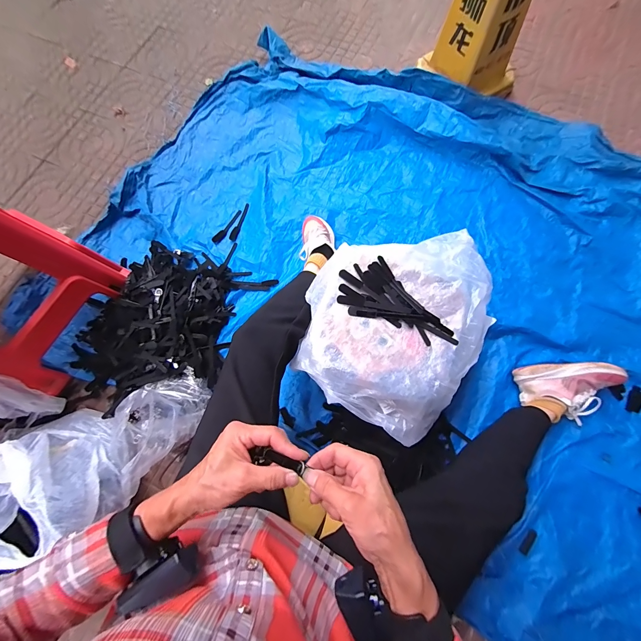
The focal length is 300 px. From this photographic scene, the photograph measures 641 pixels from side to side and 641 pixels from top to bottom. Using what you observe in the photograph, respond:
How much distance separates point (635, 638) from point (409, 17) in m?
2.121

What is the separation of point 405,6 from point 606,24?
820mm

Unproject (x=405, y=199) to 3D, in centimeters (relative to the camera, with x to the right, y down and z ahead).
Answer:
(27.7, -39.3, 99.1)

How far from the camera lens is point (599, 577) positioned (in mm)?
681

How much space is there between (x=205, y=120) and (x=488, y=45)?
0.978 meters

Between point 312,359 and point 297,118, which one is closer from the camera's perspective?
point 312,359

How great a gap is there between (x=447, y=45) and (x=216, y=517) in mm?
1452

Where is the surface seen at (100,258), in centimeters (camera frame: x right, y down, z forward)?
(-63.6, -17.9, 87.8)

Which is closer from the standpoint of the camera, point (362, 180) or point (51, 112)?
point (362, 180)

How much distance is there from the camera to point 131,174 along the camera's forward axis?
3.242 ft

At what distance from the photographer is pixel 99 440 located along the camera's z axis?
72.9cm

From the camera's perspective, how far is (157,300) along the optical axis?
0.814m

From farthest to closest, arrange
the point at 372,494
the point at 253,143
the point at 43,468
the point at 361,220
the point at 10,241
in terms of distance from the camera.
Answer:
the point at 253,143 → the point at 361,220 → the point at 10,241 → the point at 43,468 → the point at 372,494

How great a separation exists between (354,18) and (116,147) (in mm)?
1137

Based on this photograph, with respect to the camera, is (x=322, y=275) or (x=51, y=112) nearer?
(x=322, y=275)

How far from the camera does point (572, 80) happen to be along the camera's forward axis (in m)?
1.146

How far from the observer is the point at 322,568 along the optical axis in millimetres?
376

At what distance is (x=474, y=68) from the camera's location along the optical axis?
99.8cm

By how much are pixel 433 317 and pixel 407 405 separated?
0.590ft

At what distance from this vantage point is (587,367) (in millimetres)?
715

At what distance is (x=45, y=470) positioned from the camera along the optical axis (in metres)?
0.583

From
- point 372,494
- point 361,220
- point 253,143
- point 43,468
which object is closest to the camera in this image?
point 372,494

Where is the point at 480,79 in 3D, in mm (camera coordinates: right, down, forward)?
(550, -828, 1045)
